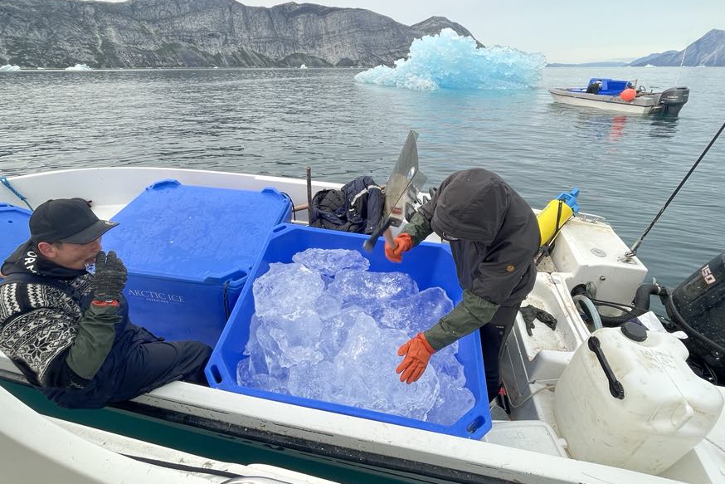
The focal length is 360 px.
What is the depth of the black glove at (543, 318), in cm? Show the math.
Edge pixels: (525, 326), (557, 319)
True size ≈ 27.4 cm
Size in the image = √((557 − 525)² + (326 − 319)²) = 33 px
Depth = focal length × true size / size in the image = 360 × 27.4 / 33 = 298.9 cm
